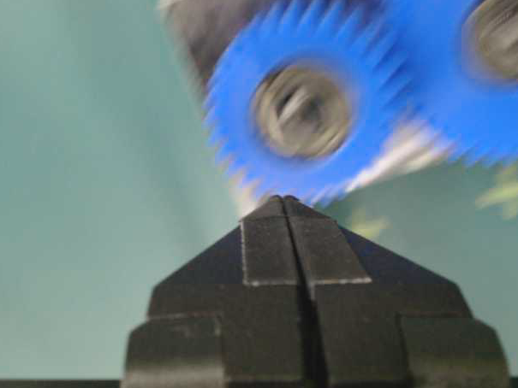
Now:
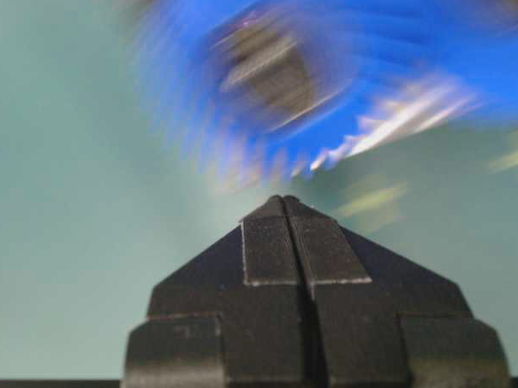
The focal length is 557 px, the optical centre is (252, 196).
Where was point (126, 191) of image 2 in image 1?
[115, 238]
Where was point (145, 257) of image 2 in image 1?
[130, 297]
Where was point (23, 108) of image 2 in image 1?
[27, 165]
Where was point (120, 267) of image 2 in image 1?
[107, 305]
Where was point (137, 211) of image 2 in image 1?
[124, 256]
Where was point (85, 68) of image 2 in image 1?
[83, 133]
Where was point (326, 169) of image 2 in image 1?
hidden
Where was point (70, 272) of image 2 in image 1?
[61, 309]
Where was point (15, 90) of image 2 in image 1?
[21, 150]
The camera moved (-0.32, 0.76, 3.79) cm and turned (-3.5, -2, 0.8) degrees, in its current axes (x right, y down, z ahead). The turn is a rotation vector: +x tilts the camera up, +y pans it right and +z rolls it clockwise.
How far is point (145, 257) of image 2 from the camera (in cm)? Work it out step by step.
Match in image 1: (130, 297)
Lens distortion: small
With the camera's turn undone = (130, 297) rotated by (3.5, 2, -0.8) degrees = (152, 263)
Parallax in x = 152 - 145 = 7 px, too small to triangulate
Estimated depth ≈ 27.4 cm
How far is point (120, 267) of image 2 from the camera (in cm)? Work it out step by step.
Match in image 1: (107, 305)
Lens distortion: small
With the camera's turn undone = (107, 305) rotated by (3.5, 2, -0.8) degrees = (130, 271)
Parallax in x = 130 - 120 = 10 px
Pixels from centre = 130 - 252 = -122 px
Depth = (focal length · move right - pixels from centre · move ahead) / parallax = (557 · (-0.32) - (-122) · 3.79) / 10 = (-178.24 - (-462.38)) / 10 = 284.14 / 10 = 28.4 cm
